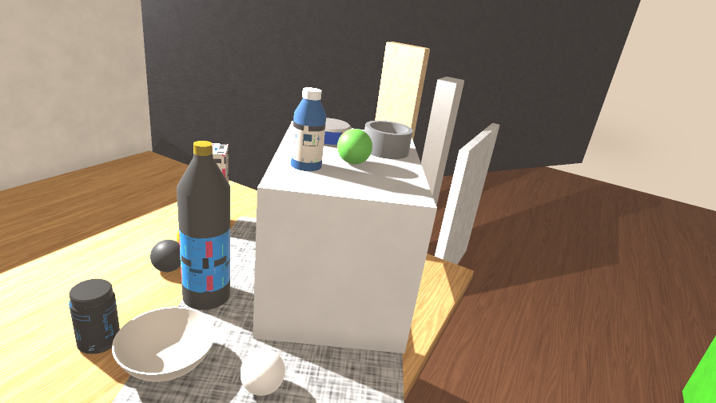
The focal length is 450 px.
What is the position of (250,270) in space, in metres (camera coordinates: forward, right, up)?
(0.961, -0.232, -0.149)

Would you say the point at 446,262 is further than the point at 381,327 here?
Yes

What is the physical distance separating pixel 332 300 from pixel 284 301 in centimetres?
8.2

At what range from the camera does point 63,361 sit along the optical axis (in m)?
0.691

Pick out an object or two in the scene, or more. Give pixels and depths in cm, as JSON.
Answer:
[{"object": "bowl", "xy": [163, 343], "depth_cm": 74.0}, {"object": "ball", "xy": [262, 372], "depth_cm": 64.6}, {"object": "bottle", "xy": [308, 132], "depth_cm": 71.1}]

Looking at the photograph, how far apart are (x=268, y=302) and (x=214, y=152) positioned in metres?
0.420

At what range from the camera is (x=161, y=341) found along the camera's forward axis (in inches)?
29.15

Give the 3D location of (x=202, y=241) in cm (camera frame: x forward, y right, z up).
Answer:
(77.0, -26.9, -7.0)

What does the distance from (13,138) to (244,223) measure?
620mm

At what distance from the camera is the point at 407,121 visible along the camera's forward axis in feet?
6.984

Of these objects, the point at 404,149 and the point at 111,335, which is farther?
the point at 404,149

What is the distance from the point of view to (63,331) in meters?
0.746

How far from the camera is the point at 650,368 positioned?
217.2cm

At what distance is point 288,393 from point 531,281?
2.370m

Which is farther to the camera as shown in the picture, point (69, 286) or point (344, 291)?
point (69, 286)

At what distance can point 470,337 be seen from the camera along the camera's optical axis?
2208 mm

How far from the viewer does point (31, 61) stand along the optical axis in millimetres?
1113

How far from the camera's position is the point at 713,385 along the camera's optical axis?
70.44 inches
